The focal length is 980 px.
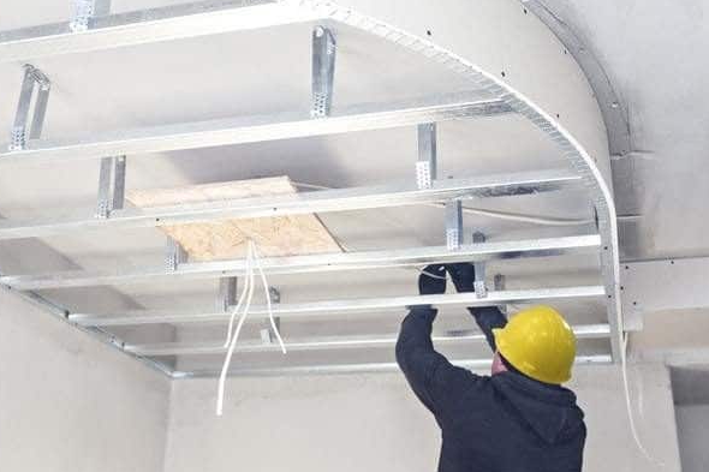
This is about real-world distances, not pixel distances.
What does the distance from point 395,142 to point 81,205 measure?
1329 mm

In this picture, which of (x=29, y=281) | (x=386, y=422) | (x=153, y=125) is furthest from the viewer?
(x=386, y=422)

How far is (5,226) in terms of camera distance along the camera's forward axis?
323 centimetres

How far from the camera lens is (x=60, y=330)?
4.32 m

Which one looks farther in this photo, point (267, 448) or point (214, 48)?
point (267, 448)

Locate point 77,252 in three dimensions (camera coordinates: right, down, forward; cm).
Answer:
(-123, 8, 426)

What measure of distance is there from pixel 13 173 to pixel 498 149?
5.71ft

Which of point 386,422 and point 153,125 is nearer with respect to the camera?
point 153,125

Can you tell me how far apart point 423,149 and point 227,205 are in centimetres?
66

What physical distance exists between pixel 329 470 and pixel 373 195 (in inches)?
92.9

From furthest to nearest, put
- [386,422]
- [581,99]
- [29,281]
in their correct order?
[386,422], [29,281], [581,99]

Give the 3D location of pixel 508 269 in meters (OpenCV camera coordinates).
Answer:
(0.65, 0.14, 4.23)

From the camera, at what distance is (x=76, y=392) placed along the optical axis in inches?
173

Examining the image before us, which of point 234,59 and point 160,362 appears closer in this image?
point 234,59

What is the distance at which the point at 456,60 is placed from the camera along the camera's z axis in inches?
86.0

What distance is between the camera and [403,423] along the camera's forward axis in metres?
4.87

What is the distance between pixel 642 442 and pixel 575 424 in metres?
1.85

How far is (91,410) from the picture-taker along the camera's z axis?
4510mm

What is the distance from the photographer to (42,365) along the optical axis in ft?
13.6

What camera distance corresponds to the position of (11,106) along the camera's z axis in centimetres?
303

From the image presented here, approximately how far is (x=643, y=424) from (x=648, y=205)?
4.86 ft

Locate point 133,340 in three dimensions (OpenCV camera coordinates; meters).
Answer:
(-1.12, 0.53, 4.90)

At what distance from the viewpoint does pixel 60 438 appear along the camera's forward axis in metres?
4.25
